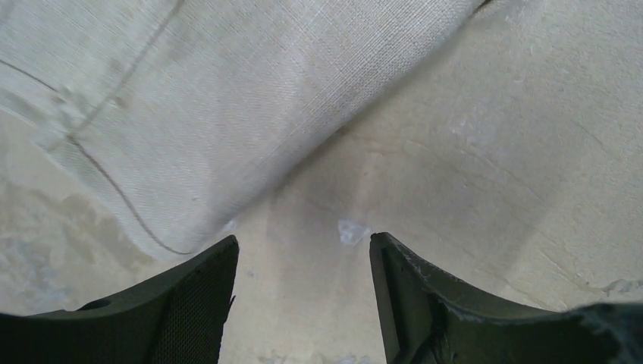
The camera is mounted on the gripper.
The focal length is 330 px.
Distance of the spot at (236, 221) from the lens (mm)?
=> 175
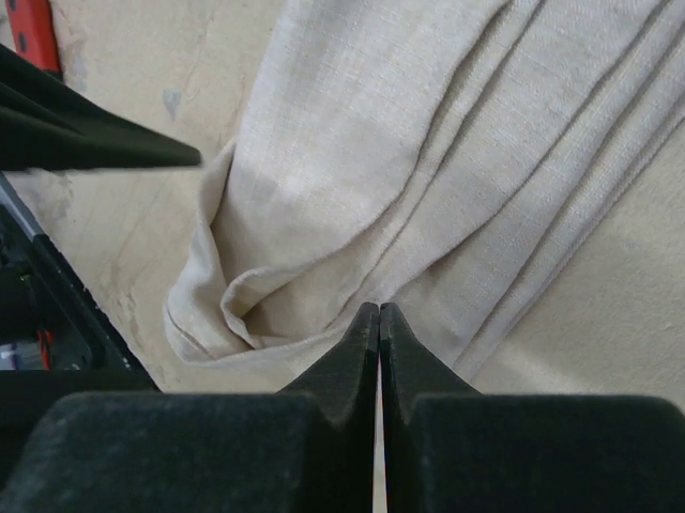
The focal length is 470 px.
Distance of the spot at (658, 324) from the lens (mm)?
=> 133
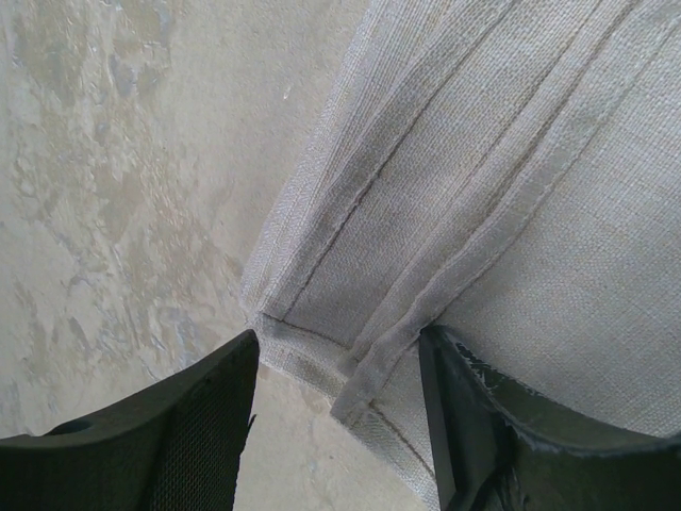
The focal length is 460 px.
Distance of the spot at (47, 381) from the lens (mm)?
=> 282
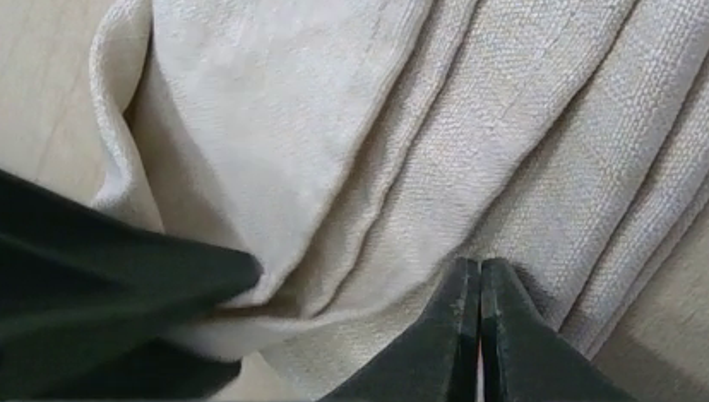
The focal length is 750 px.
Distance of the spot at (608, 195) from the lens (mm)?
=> 122
